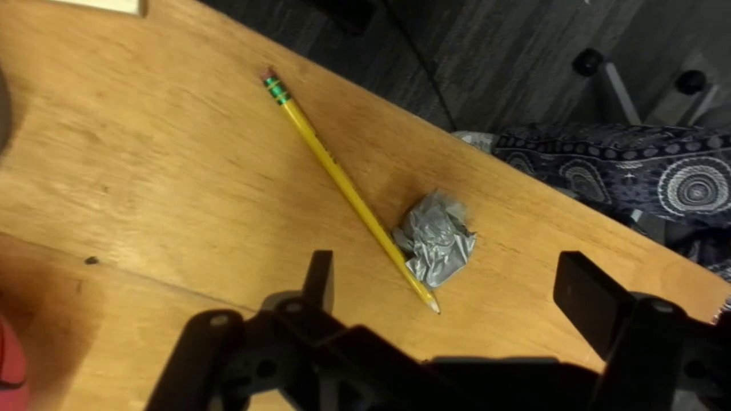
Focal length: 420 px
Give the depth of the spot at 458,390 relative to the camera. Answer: 76 mm
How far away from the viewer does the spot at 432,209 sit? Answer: 237 mm
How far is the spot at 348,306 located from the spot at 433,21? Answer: 1048 mm
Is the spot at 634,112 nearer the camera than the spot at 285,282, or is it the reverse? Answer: the spot at 285,282
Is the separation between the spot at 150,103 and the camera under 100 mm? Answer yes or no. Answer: no
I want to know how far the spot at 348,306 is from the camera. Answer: 264 mm
